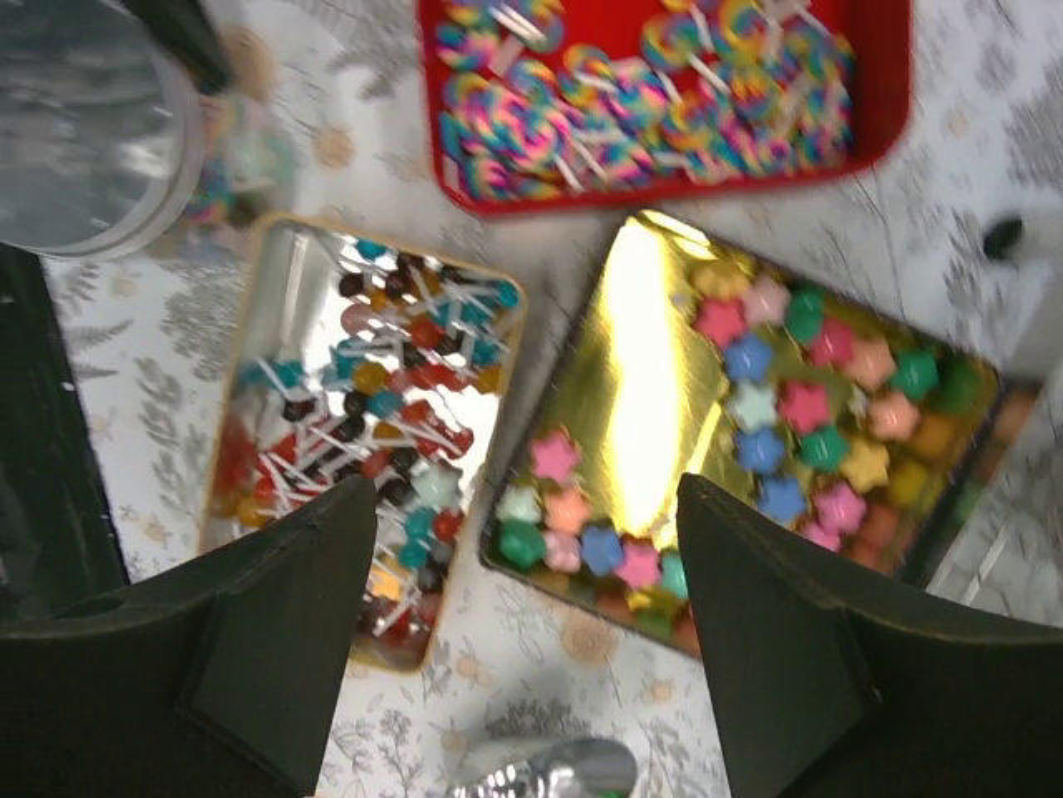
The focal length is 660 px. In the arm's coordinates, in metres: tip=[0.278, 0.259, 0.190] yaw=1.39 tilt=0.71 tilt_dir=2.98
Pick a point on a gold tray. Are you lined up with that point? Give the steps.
Gold tray: at (640, 391)
Spot straight below the gripper: (536, 386)
Gap right in the image ≈ 0.049 m
Gap up in the image ≈ -0.001 m
Image right, in the arm's axes = (cos(yaw), sin(yaw)) = (cos(1.39), sin(1.39)) = (0.180, 0.984)
Image up, in the arm's axes = (-sin(yaw), cos(yaw)) = (-0.984, 0.180)
Move = gap right * image right + gap up * image up = 0.049 * (0.180, 0.984) + (-0.001) * (-0.984, 0.180) = (0.010, 0.048) m
Goal = tip + move = (0.278, 0.259) + (0.010, 0.048) = (0.288, 0.307) m
Length of the move = sqrt(0.010^2 + 0.048^2) = 0.049 m
Lined up (within 0.02 m)? 0.049 >= 0.02, so no
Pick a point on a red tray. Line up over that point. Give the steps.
Red tray: at (876, 29)
Spot straight below the gripper: (536, 386)
Gap right in the image ≈ 0.136 m
Gap up in the image ≈ 0.150 m
Image right, in the arm's axes = (cos(yaw), sin(yaw)) = (cos(1.39), sin(1.39)) = (0.180, 0.984)
Image up, in the arm's axes = (-sin(yaw), cos(yaw)) = (-0.984, 0.180)
Move = gap right * image right + gap up * image up = 0.136 * (0.180, 0.984) + 0.150 * (-0.984, 0.180) = (-0.123, 0.161) m
Goal = tip + move = (0.278, 0.259) + (-0.123, 0.161) = (0.155, 0.420) m
Length of the move = sqrt((-0.123)^2 + 0.161^2) = 0.203 m
Lined up already (within 0.02 m)? 0.203 >= 0.02, so no
